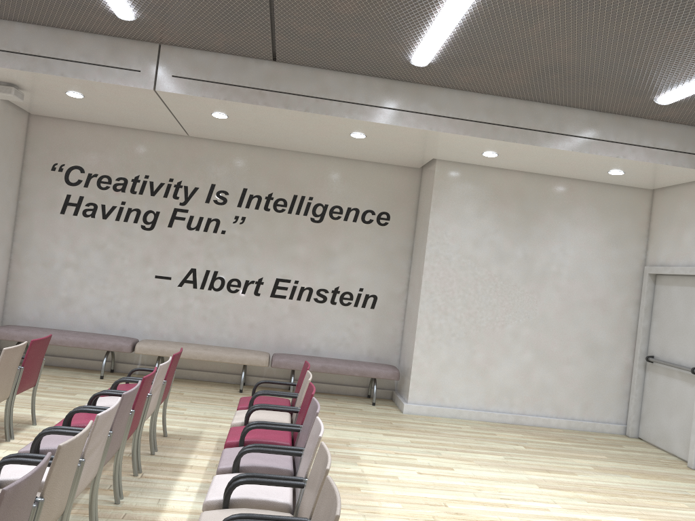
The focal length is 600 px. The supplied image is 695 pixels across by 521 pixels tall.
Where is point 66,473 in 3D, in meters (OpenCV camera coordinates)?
(-1.36, 1.03, 2.91)

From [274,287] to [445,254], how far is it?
8.38 feet

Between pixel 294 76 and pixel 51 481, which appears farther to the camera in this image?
pixel 294 76

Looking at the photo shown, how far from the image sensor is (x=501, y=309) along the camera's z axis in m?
8.38

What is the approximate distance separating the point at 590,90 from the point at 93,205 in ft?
21.9

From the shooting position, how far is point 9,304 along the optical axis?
8.51m

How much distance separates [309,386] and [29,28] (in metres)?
4.77

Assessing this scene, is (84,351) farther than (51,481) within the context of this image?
Yes

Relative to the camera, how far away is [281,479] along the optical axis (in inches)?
132

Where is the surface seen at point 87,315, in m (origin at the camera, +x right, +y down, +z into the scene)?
(-3.72, 0.79, 8.63)

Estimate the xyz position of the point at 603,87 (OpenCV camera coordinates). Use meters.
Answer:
(2.61, -1.77, 6.14)

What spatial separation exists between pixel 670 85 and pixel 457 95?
2.12 meters

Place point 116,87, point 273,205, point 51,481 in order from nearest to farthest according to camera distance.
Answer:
1. point 51,481
2. point 116,87
3. point 273,205

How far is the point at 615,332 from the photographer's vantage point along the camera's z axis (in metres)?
8.55

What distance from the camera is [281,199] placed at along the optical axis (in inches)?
351

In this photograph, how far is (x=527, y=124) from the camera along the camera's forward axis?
6.83m

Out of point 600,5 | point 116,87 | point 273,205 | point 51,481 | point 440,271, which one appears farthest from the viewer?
point 273,205

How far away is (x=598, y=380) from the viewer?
8.52m

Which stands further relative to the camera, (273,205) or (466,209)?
(273,205)

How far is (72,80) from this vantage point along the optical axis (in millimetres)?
6415

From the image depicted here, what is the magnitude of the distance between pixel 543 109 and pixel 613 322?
11.4 ft

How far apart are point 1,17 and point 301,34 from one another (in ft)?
10.4

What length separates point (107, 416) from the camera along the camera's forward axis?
3424 millimetres
